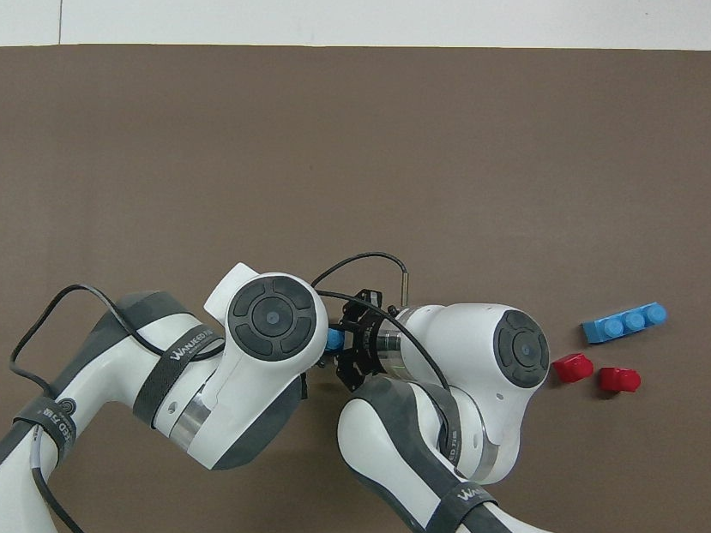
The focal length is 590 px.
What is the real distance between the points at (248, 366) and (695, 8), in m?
0.942
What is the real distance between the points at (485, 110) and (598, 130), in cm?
17.1
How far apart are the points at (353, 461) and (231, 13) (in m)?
0.721
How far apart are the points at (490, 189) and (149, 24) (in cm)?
58.0
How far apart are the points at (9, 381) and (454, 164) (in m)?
0.723
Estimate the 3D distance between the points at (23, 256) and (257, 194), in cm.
35.3
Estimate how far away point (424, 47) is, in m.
0.896
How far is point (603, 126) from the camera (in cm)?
88.5
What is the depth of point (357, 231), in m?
0.869
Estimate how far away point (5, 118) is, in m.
0.885
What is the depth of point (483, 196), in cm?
87.7
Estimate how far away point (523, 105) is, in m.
0.887
